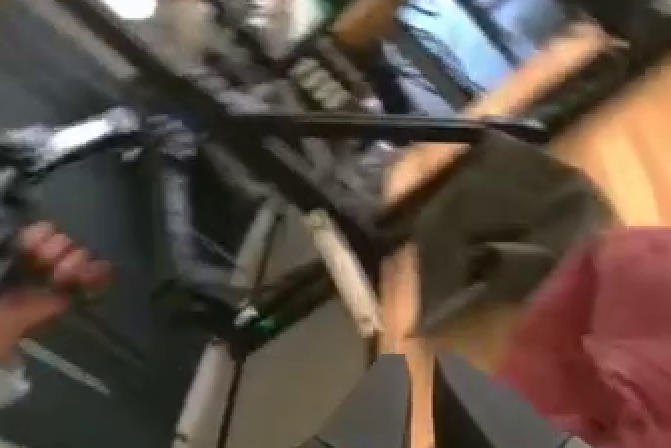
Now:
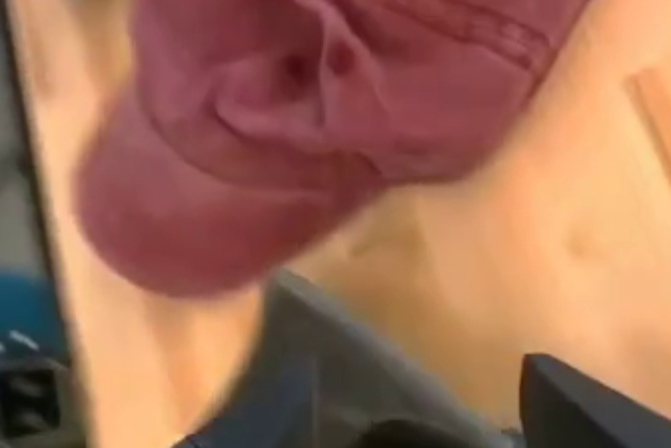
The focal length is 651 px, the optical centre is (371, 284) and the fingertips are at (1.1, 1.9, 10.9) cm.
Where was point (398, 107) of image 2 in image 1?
out of view
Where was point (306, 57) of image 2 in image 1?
[606, 422]
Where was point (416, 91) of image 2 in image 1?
out of view
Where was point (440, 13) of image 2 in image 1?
out of view
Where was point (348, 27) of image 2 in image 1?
[644, 407]
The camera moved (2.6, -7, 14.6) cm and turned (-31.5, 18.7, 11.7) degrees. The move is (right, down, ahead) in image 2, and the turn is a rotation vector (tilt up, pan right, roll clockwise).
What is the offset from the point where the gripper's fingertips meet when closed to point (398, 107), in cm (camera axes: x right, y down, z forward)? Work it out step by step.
Same point in image 1: out of view, so can't triangulate
Depth by eye ≈ 20.7 cm
Right of the camera = (x - centre x) × depth / focal length = (398 - 371) × 20.7 / 651 = 0.9 cm
Down from the camera = (y - centre y) × depth / focal length = (107 - 284) × 20.7 / 651 = -5.6 cm
Offset = (right, down, depth) - fingertips = (0.9, -5.6, 20.7) - (1.1, 1.9, 10.9) = (-0.2, -7.5, 9.8) cm
If I closed now, would that point be between the fingertips? no
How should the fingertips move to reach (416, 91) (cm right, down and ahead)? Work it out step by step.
Same point in image 1: out of view, so can't triangulate
Depth by eye ≈ 20.5 cm
Right of the camera = (x - centre x) × depth / focal length = (416 - 371) × 20.5 / 651 = 1.4 cm
Down from the camera = (y - centre y) × depth / focal length = (91 - 284) × 20.5 / 651 = -6.1 cm
Offset = (right, down, depth) - fingertips = (1.4, -6.1, 20.5) - (1.1, 1.9, 10.9) = (0.3, -8.0, 9.6) cm
If I closed now, would that point be between the fingertips? no
